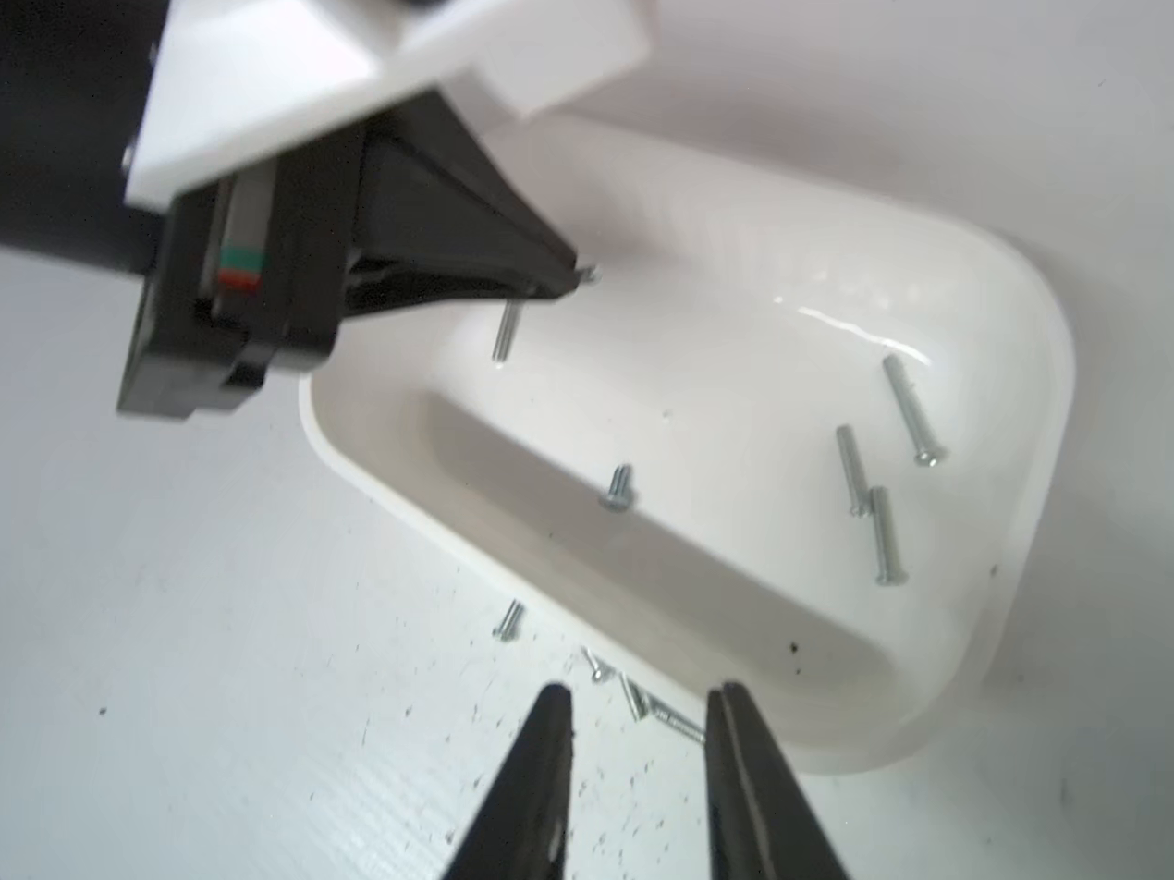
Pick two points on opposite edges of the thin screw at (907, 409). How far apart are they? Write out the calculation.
Physical size ≈ 4.4 cm
Edge pixels: (884, 359), (933, 464)
Size in pixels = sqrt((933 - 884)^2 + (464 - 359)^2) = 116 px
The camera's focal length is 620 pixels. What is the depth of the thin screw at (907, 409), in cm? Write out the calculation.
Depth = focal length * physical size / size in pixels = 620 * 4.4 / 116 = 23.5 cm
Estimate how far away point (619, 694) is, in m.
0.228
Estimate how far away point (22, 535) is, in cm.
31.1
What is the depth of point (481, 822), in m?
0.069
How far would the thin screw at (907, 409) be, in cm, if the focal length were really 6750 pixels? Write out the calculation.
Depth = focal length * physical size / size in pixels = 6750 * 4.4 / 116 = 256.0 cm
